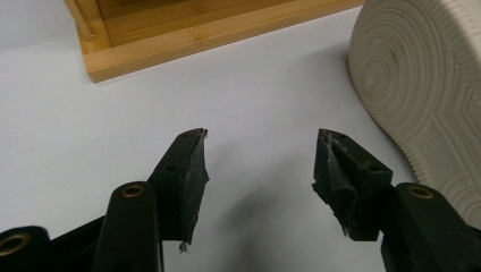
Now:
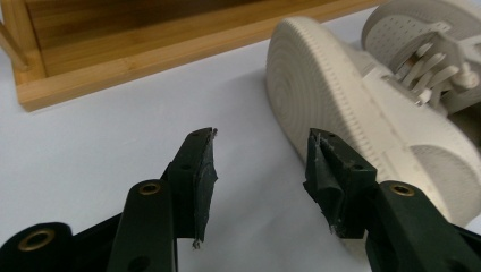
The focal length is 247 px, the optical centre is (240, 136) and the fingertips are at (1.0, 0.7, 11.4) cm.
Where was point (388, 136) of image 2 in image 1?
out of view
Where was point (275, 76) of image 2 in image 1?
[368, 49]
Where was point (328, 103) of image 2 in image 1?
[471, 79]
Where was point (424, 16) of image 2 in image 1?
out of view
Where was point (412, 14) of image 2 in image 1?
out of view
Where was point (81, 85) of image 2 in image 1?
[146, 56]
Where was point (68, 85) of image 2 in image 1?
[133, 56]
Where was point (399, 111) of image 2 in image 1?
out of view
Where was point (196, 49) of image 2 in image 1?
[267, 20]
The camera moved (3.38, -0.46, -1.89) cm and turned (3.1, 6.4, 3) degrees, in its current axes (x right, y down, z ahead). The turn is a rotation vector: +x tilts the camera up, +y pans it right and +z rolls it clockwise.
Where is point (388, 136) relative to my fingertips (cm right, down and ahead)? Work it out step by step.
Match in image 1: out of view, so can't triangulate
Estimated depth ≈ 11.3 cm
Right of the camera = (x - centre x) · depth / focal length = (388 - 240) · 11.3 / 247 = 6.8 cm
Down from the camera = (y - centre y) · depth / focal length = (136 - 136) · 11.3 / 247 = 0.0 cm
From the fingertips = (right, down, depth) - fingertips = (6.8, 0.0, 11.3) - (1.0, 0.7, 11.4) = (5.8, -0.7, -0.1) cm
Between the fingers? no
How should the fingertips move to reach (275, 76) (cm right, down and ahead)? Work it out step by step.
Match in image 1: (368, 49)
Lens distortion: small
Corrected for the turn = (368, 49) rotated by (-3.1, -6.4, -3) degrees = (329, 62)
Shift in x = 329 - 275 = 54 px
Pixels from centre = 329 - 240 = 89 px
Depth = (focal length · move right - pixels from centre · move ahead) / shift = (247 · 3.38 - 89 · (-1.89)) / 54 = (834.86 - (-168.21)) / 54 = 1003.07 / 54 = 18.6 cm
Right of the camera = (x - centre x) · depth / focal length = (275 - 240) · 18.6 / 247 = 2.6 cm
Down from the camera = (y - centre y) · depth / focal length = (76 - 136) · 18.6 / 247 = -4.5 cm
From the fingertips = (right, down, depth) - fingertips = (2.6, -4.5, 18.6) - (1.0, 0.7, 11.4) = (1.6, -5.2, 7.2) cm
Between the fingers? no
